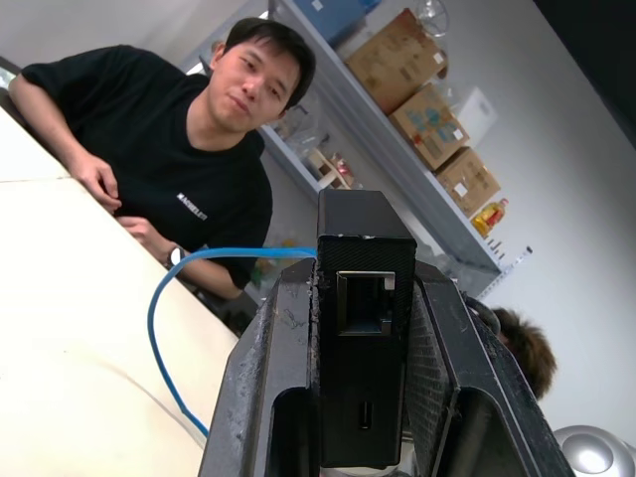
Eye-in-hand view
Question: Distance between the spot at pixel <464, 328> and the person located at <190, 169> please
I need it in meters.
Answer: 0.901 m

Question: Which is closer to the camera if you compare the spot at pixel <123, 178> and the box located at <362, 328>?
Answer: The box located at <362, 328>

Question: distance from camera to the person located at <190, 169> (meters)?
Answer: 0.895 m

